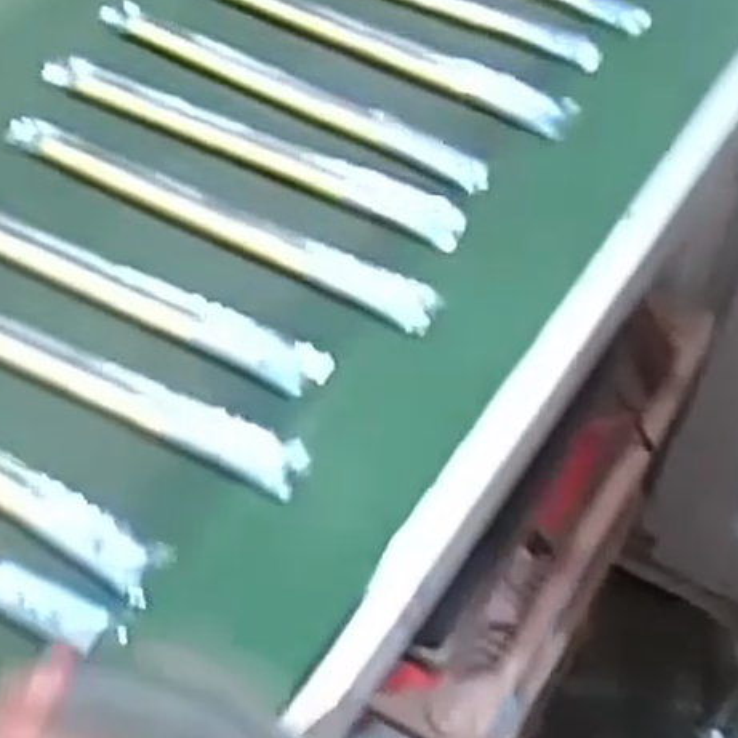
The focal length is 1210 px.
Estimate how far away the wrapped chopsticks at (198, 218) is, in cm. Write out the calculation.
Edge pixels: (13, 121), (434, 319)
Actual span ≈ 21.6 cm
Apparent span = √((434 − 13)² + (319 − 121)²) = 465 px
Depth = focal length × actual span / apparent span = 1210 × 21.6 / 465 = 56.2 cm
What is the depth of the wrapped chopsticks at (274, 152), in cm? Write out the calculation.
Edge pixels: (57, 62), (464, 234)
Actual span ≈ 21.7 cm
Apparent span = √((464 − 57)² + (234 − 62)²) = 442 px
Depth = focal length × actual span / apparent span = 1210 × 21.7 / 442 = 59.4 cm
